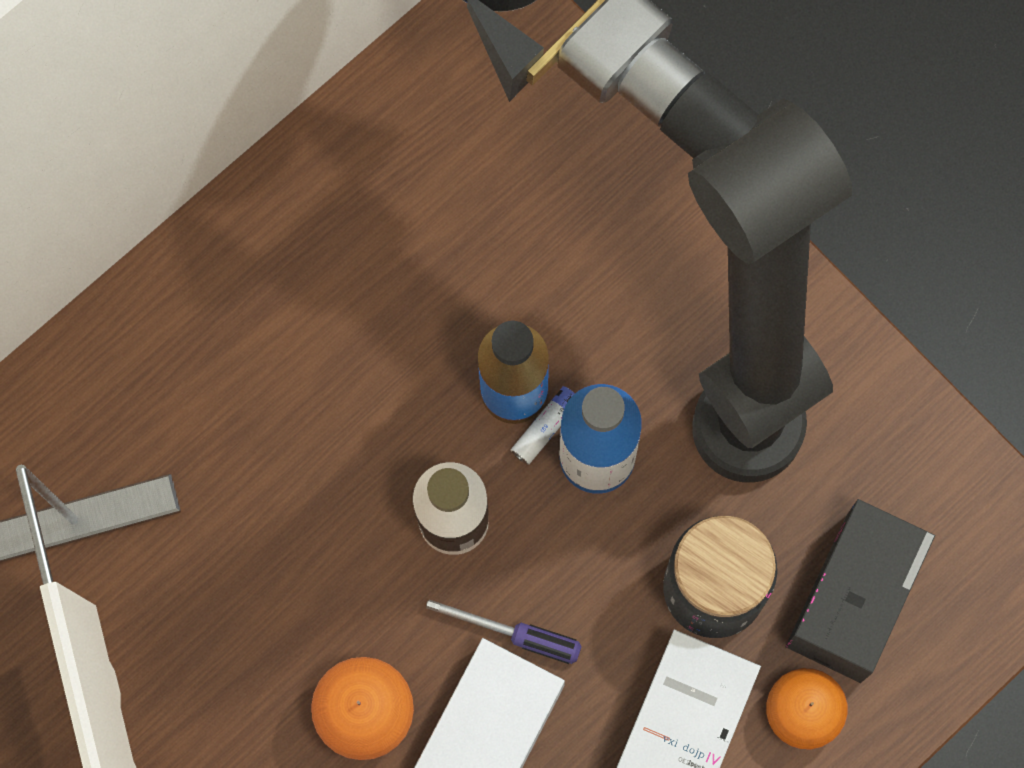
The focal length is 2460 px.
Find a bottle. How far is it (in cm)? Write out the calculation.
Location: (599, 438)
Opposite edges: (561, 431), (637, 446)
Size in pixels = sqrt((637 - 561)**2 + (446 - 431)**2) = 77 px
True size ~ 5.6 cm
Depth = focal length * true size / size in pixels = 2460 * 5.6 / 77 = 178.9 cm
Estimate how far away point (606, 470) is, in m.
1.813
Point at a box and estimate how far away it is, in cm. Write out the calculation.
Location: (860, 591)
Opposite edges: (826, 666), (895, 516)
Size in pixels = sqrt((895 - 826)**2 + (666 - 516)**2) = 165 px
True size ~ 12.4 cm
Depth = focal length * true size / size in pixels = 2460 * 12.4 / 165 = 184.9 cm
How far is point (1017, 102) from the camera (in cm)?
263.3
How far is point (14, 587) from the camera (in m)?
1.890
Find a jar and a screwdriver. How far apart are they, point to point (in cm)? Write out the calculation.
Jar: at (719, 576), depth ~ 177.0 cm
Screwdriver: at (521, 635), depth ~ 185.9 cm
Gap across the image ~ 15.1 cm
Depth gap = 185.9 - 177.0 = 8.9 cm
Total distance = sqrt(gap across the image**2 + depth gap**2) = sqrt(15.1**2 + 8.9**2) = 17.5 cm
